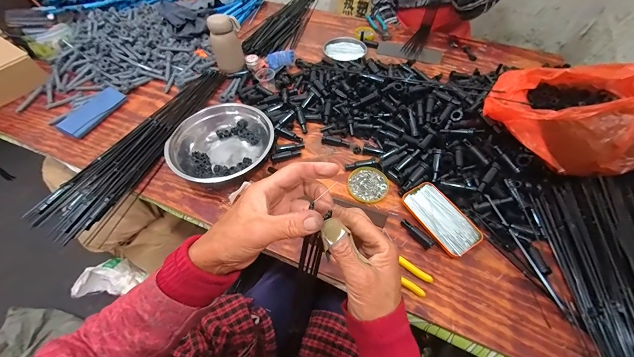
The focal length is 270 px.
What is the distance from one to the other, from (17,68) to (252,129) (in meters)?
0.678

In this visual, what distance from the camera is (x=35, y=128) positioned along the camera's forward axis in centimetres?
69.3

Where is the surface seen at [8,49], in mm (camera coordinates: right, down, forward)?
(-837, -352, 734)

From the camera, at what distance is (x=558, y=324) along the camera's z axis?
42.5 centimetres

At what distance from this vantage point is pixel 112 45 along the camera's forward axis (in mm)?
816

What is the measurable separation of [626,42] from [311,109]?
121.0cm

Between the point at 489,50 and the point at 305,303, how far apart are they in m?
0.960

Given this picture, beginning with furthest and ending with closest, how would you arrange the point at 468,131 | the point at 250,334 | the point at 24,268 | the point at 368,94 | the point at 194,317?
the point at 24,268 → the point at 368,94 → the point at 468,131 → the point at 250,334 → the point at 194,317

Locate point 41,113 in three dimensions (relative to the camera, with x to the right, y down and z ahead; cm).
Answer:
(-74.2, -17.5, 72.9)

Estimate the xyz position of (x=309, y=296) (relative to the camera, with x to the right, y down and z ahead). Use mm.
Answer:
(-17, 267, 608)

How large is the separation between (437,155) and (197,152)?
1.712 feet

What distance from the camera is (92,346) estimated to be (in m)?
0.283

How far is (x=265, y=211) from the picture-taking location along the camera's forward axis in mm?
266

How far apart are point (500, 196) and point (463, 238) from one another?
109 mm

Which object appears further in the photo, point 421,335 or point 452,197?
point 421,335

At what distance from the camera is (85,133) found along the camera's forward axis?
2.198 ft

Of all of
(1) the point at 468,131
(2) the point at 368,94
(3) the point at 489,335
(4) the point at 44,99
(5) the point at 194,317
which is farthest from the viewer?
(4) the point at 44,99

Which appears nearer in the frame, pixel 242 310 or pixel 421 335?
pixel 242 310

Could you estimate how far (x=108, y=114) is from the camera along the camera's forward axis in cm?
70.7

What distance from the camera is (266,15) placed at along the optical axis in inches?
42.13

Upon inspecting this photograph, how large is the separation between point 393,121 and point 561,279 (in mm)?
422

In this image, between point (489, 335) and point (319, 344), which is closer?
point (489, 335)

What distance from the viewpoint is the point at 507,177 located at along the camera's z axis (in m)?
0.533
